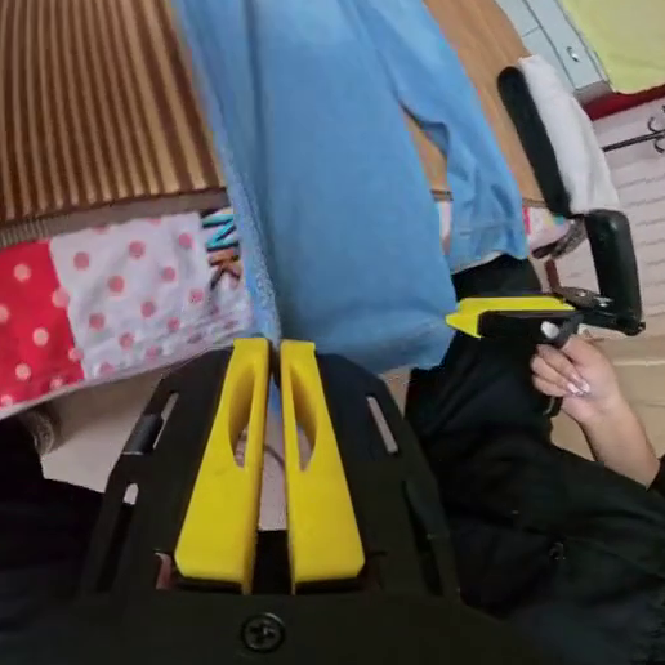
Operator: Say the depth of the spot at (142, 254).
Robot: 16.6 cm.
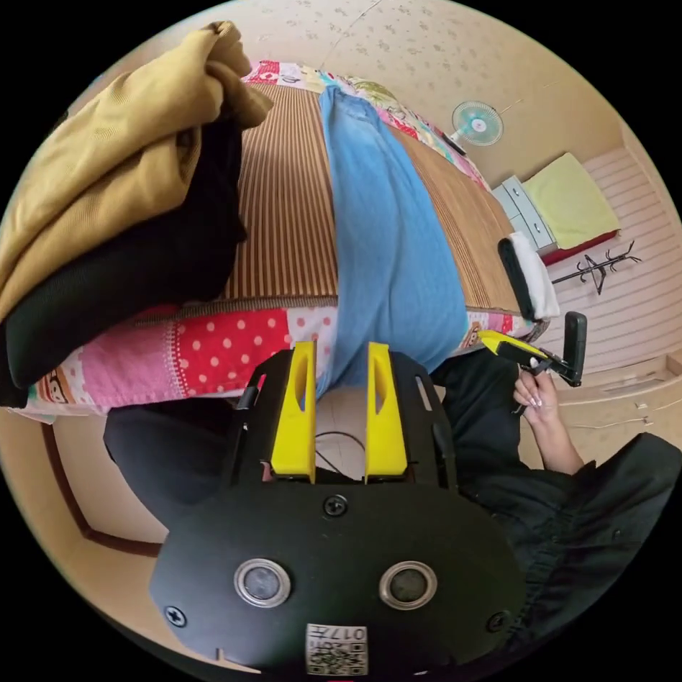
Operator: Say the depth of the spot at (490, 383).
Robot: 42.7 cm.
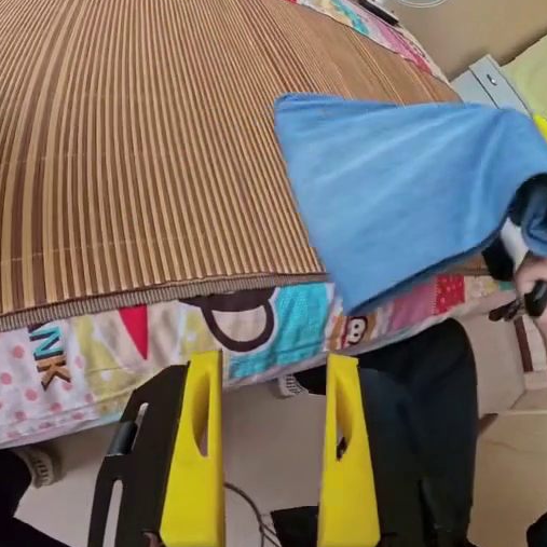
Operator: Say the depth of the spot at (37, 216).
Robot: 19.9 cm.
